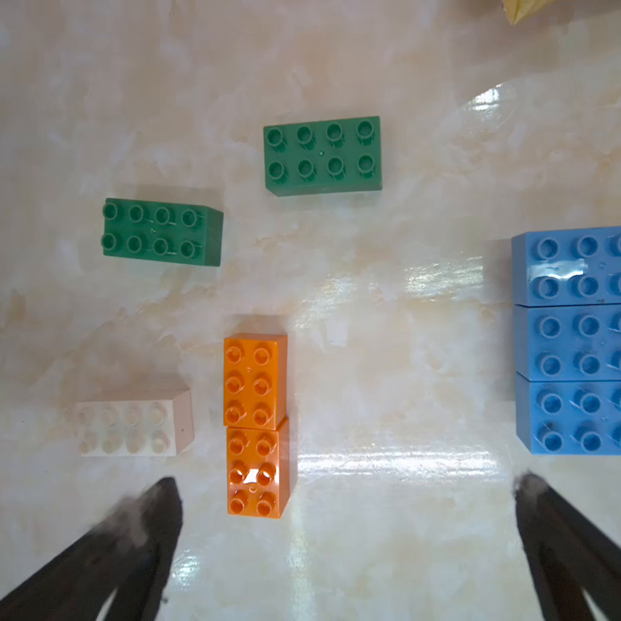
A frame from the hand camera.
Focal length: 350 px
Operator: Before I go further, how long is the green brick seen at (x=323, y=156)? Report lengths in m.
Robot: Probably 0.063 m.
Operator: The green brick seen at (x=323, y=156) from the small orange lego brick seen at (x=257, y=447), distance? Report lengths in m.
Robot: Close to 0.154 m.
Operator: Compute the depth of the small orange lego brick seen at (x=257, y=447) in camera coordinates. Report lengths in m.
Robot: Somewhere near 0.194 m.
